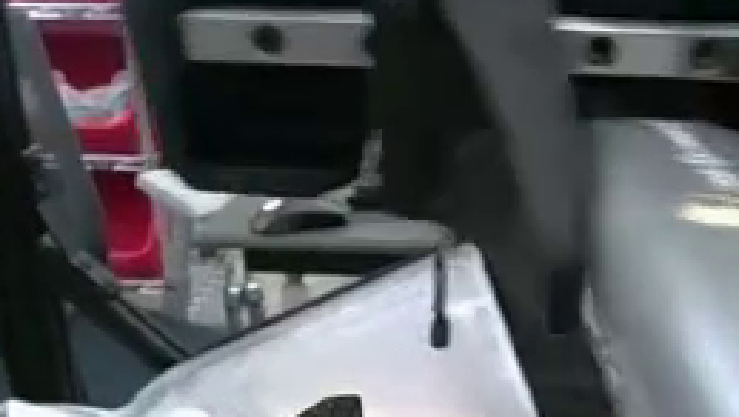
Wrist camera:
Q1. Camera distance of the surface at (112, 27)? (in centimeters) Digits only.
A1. 216

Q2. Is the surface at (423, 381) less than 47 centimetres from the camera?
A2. No.

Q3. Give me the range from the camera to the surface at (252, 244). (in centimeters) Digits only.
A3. 119

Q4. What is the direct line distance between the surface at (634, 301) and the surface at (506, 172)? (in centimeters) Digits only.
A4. 4

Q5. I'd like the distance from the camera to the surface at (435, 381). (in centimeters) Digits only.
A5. 60

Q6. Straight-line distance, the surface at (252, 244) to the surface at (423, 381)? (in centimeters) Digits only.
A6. 61

